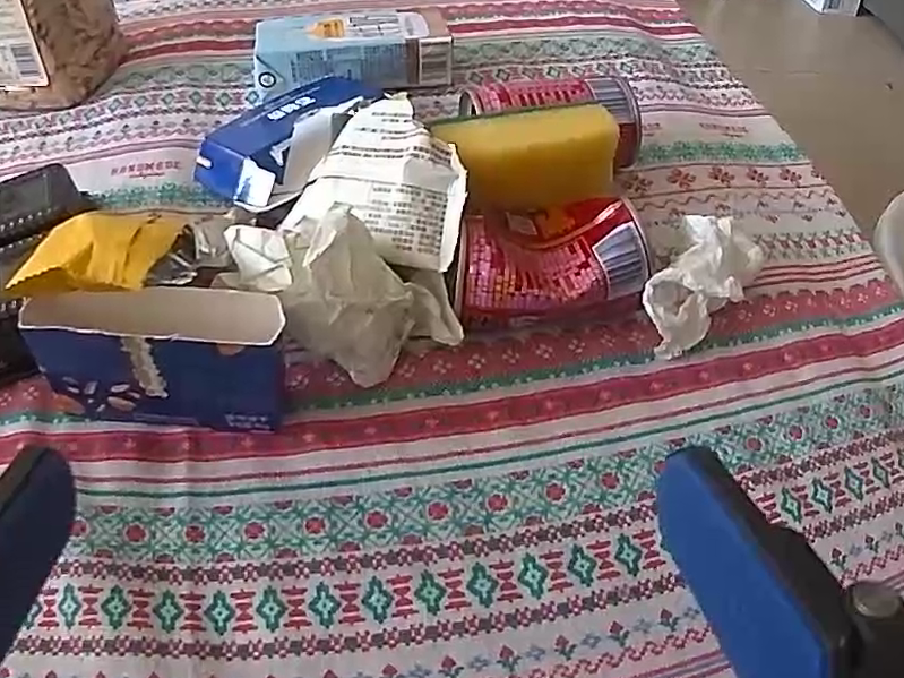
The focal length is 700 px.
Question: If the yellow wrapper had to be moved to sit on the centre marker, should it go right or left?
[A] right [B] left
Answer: [A]

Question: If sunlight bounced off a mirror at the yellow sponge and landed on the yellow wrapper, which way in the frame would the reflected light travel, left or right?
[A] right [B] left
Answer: [B]

